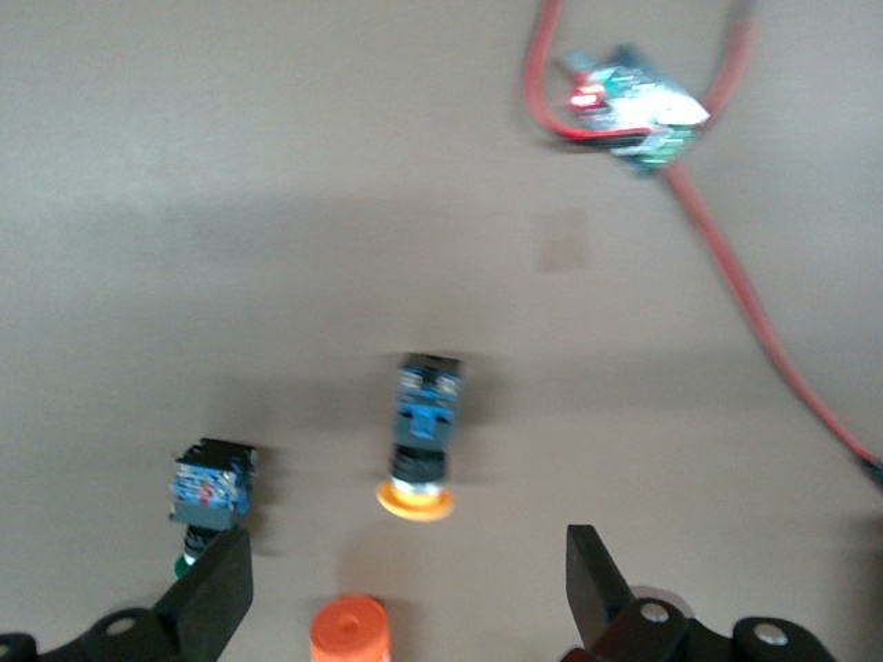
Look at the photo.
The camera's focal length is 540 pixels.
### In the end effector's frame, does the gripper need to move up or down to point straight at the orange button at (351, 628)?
down

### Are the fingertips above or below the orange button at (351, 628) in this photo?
above

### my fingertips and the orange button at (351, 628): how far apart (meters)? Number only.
0.19

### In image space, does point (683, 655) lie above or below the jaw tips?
below

